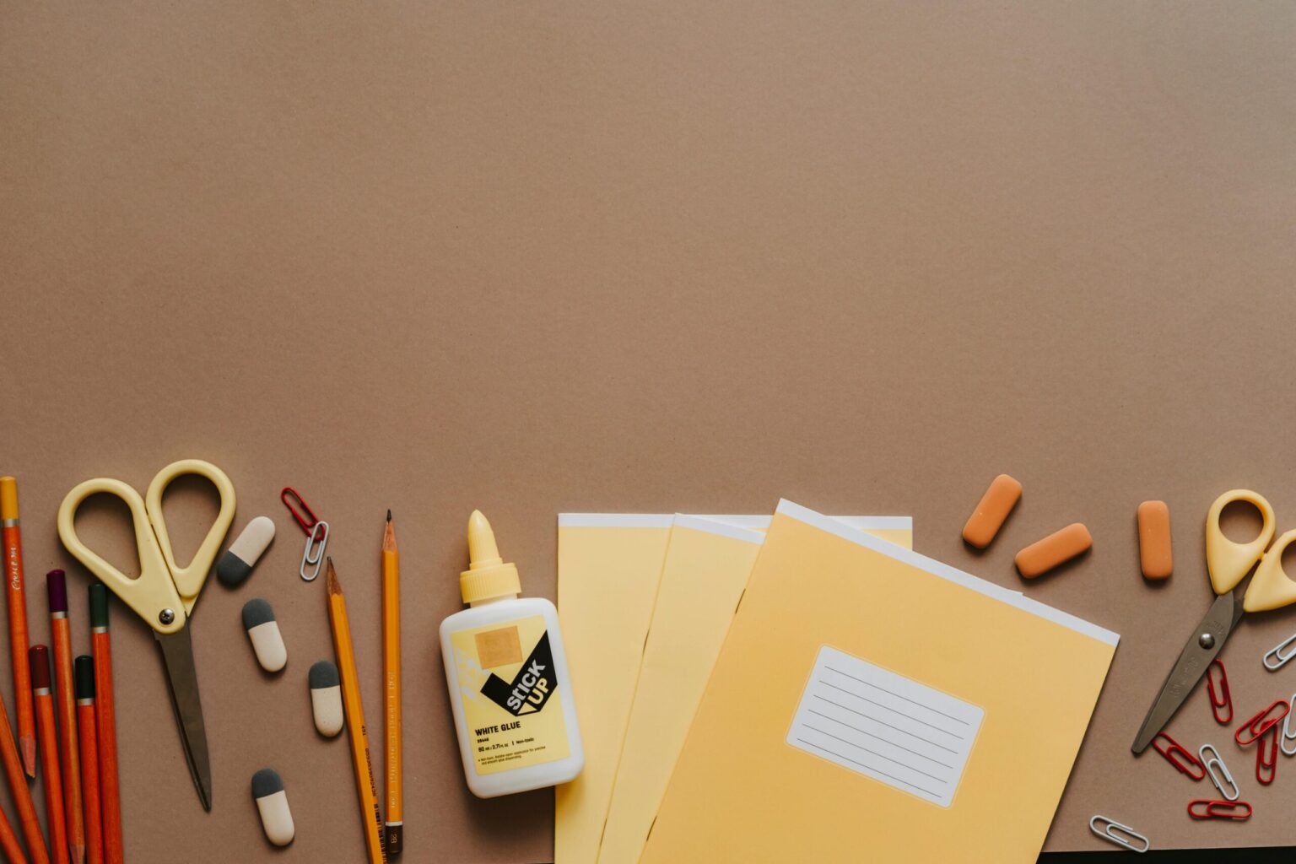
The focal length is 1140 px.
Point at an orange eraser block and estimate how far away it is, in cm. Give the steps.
Location: (1155, 539)
Edges: (1152, 501), (1158, 578)
Size in the image = sqrt((1158 - 1152)^2 + (578 - 501)^2) = 77 px
Actual size: about 3.8 cm
Distance from the camera = focal length * actual size / size in the image = 1140 * 3.8 / 77 = 56.3 cm
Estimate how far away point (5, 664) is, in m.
0.534
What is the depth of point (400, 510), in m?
0.549
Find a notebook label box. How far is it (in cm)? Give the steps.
Location: (885, 726)
Edges: (805, 692), (966, 759)
Size in the image = sqrt((966 - 805)^2 + (759 - 692)^2) = 174 px
Actual size: about 8.4 cm
Distance from the camera = focal length * actual size / size in the image = 1140 * 8.4 / 174 = 55.0 cm
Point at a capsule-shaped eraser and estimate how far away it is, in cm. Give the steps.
Location: (1053, 551)
Edges: (1017, 569), (1088, 532)
Size in the image = sqrt((1088 - 1017)^2 + (569 - 532)^2) = 80 px
Actual size: about 3.9 cm
Distance from the camera = focal length * actual size / size in the image = 1140 * 3.9 / 80 = 55.6 cm
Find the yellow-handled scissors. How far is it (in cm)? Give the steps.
Location: (162, 588)
Edges: (126, 484), (209, 808)
Size in the image = sqrt((209 - 126)^2 + (808 - 484)^2) = 334 px
Actual size: about 15.6 cm
Distance from the camera = focal length * actual size / size in the image = 1140 * 15.6 / 334 = 53.2 cm
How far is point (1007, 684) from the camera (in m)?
0.553
